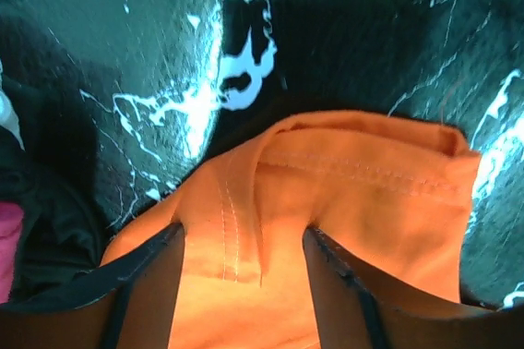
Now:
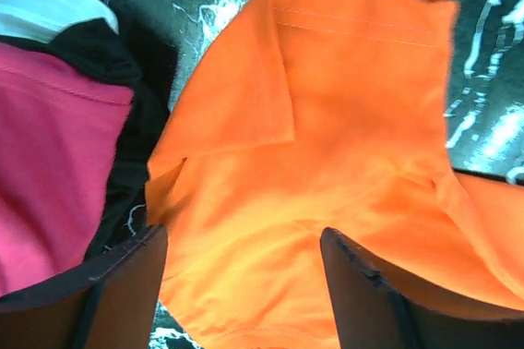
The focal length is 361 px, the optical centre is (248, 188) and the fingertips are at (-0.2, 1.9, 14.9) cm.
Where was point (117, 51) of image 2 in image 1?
[2, 158]
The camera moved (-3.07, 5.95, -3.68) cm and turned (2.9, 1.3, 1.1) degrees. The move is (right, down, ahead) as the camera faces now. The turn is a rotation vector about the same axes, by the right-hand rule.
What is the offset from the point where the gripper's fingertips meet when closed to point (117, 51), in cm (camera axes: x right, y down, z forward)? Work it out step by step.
Match in image 1: (2, 158)
Lens distortion: small
Corrected for the turn = (2, 158) rotated by (-2.9, -1.3, -1.1) degrees = (-10, 181)
Shift in y = 181 - 51 = 130 px
Pixels from centre = 181 - 188 = -7 px
Depth = (focal length × move down - pixels from centre × move ahead) / shift = (361 × 5.95 - (-7) × (-3.68)) / 130 = (2147.95 - 25.76) / 130 = 2122.19 / 130 = 16.3 cm
Right of the camera = (x - centre x) × depth / focal length = (117 - 248) × 16.3 / 361 = -5.9 cm
Down from the camera = (y - centre y) × depth / focal length = (51 - 188) × 16.3 / 361 = -6.2 cm
From the fingertips = (right, down, depth) - fingertips = (-5.9, -6.2, 16.3) - (-0.2, 1.9, 14.9) = (-5.7, -8.1, 1.4) cm
Between the fingers? no
